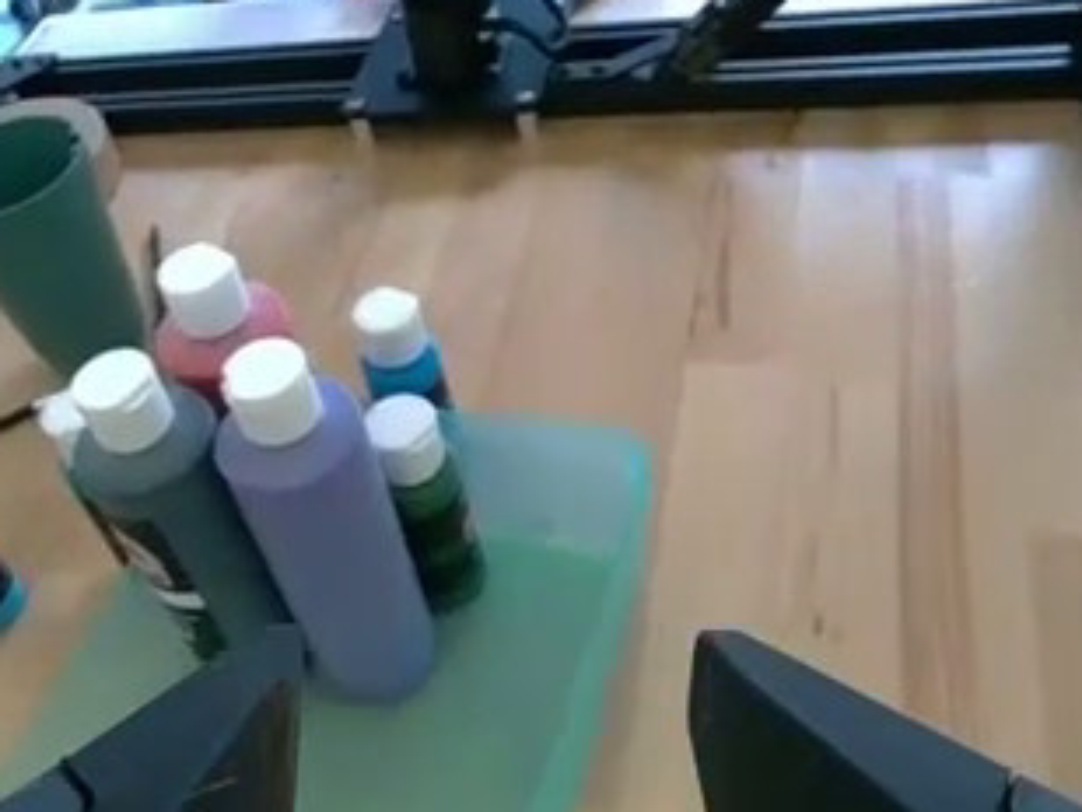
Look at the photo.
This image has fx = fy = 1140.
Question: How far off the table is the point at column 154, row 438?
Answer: 147 mm

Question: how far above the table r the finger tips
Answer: 297 mm

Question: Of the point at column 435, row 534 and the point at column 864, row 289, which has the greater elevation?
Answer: the point at column 435, row 534

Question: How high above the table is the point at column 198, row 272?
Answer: 165 mm

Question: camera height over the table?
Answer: 393 mm

